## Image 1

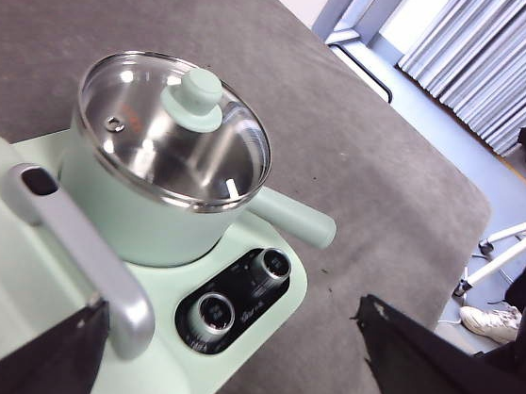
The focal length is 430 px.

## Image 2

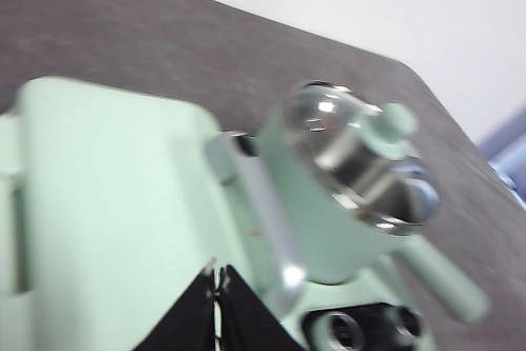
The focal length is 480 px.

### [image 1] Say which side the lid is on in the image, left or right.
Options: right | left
left

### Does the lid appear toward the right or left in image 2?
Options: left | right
right

